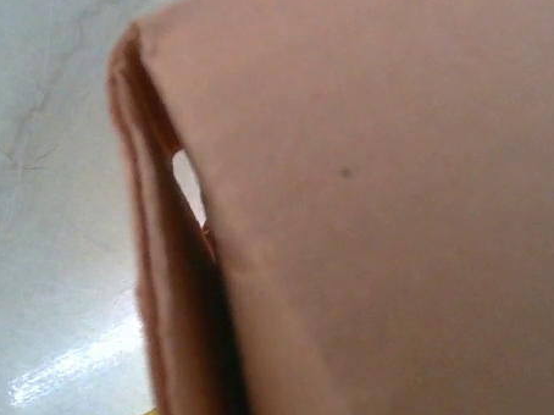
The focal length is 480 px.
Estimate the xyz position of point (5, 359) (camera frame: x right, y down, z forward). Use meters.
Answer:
(-0.106, 0.059, 0.180)

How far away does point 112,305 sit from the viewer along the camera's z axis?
7.79 inches

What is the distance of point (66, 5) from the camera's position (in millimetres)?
161

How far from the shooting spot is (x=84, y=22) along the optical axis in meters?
0.165

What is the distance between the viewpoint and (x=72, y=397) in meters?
0.199

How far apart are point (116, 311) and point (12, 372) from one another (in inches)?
1.79

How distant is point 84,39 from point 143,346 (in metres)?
0.128

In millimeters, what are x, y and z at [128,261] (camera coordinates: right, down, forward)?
(-61, 23, 196)

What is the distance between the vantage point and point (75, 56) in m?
0.166

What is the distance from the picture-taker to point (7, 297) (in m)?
0.175

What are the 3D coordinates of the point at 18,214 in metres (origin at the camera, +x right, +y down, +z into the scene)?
(-0.093, 0.002, 0.170)

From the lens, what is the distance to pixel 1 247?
0.170 meters

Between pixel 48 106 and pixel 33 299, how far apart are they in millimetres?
74

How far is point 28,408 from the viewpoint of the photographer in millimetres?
190

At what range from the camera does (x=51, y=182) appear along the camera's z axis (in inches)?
6.81

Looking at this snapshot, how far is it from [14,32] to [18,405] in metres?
0.144
